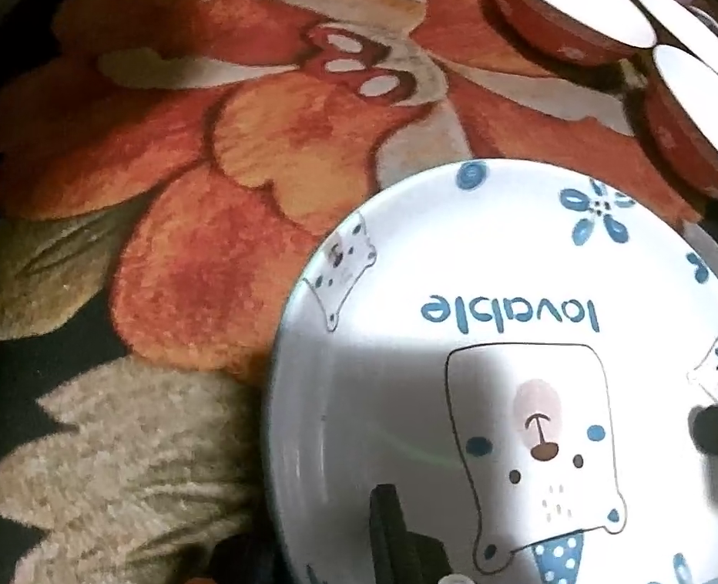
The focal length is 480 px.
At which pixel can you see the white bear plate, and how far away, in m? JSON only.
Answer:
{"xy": [516, 344], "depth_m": 0.153}

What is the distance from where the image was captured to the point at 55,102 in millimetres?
180

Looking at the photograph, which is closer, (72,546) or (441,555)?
(441,555)

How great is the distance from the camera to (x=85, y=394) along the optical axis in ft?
0.436

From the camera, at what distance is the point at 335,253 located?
0.130 meters

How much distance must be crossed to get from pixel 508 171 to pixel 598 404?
8.6 centimetres

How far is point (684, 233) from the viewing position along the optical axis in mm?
218

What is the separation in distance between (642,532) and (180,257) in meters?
0.191

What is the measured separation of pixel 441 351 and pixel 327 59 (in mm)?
155

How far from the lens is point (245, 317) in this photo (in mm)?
153

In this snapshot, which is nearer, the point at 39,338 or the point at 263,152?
the point at 39,338

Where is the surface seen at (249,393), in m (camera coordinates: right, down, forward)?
(-0.034, 0.031, 0.144)

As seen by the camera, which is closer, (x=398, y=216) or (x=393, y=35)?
(x=398, y=216)

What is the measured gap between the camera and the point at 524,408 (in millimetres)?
145

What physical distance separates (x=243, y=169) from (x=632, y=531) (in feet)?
0.643

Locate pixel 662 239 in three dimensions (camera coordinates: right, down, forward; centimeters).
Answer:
(11.6, -2.5, 15.6)

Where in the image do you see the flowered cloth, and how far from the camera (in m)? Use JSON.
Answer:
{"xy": [200, 174], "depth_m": 0.174}

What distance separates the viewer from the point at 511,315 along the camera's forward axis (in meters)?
0.157

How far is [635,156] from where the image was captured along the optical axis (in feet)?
0.766
